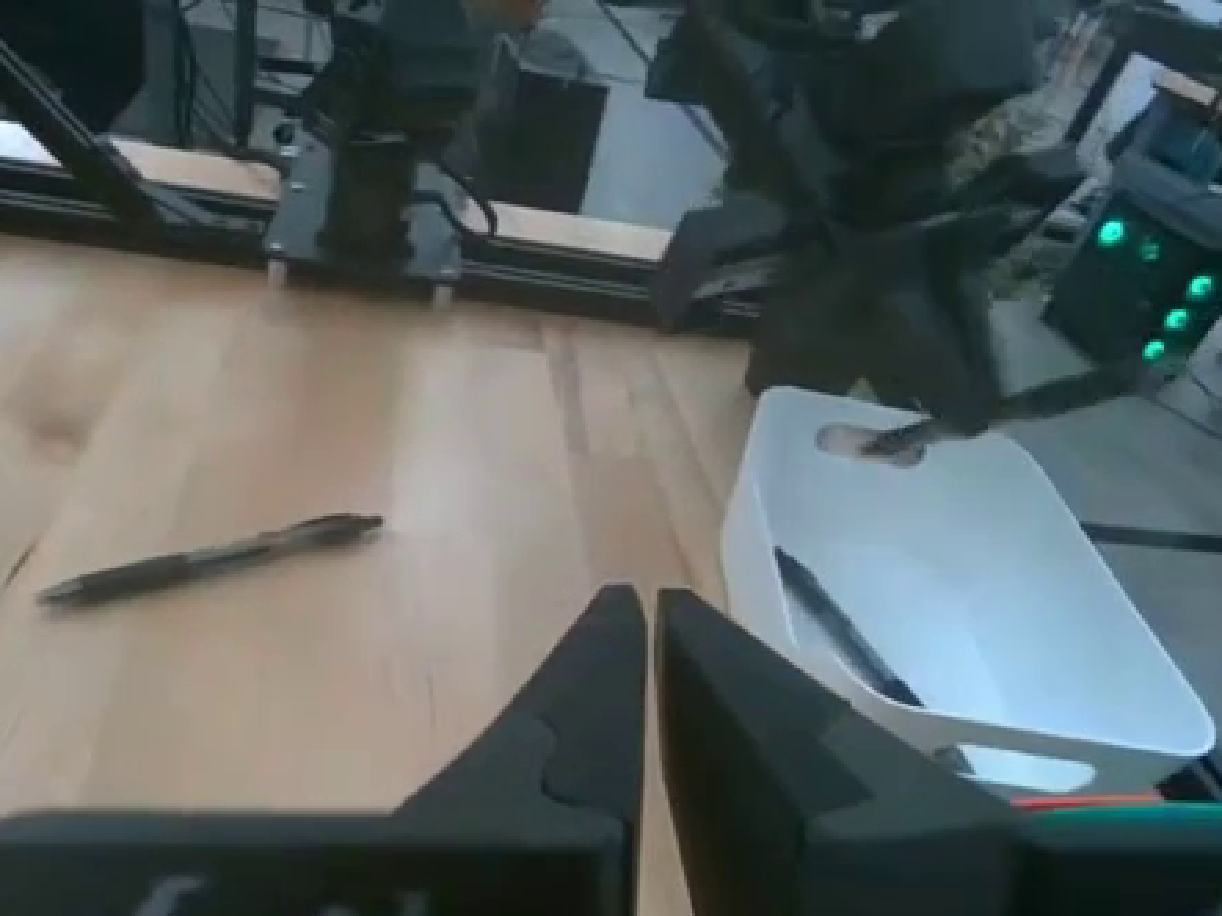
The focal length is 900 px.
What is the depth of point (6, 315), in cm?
47.4
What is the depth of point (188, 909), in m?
0.036
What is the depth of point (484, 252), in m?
0.620
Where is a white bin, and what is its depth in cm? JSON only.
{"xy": [947, 550], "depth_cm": 45.4}
